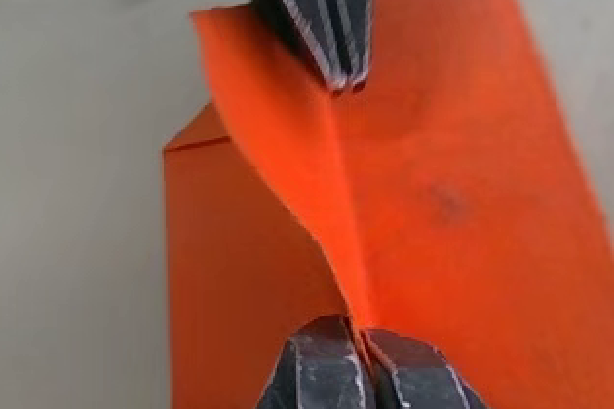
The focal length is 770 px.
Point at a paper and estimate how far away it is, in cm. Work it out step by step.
Position in the image: (420, 205)
Edge pixels: (171, 301), (573, 154)
Span in pixels = √((573 - 171)² + (301 - 154)²) = 428 px
True span ≈ 7.5 cm
Depth = focal length × true span / span in pixels = 770 × 7.5 / 428 = 13.5 cm
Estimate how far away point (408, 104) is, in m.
0.143
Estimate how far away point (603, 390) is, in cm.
10.8
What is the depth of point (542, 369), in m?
0.110
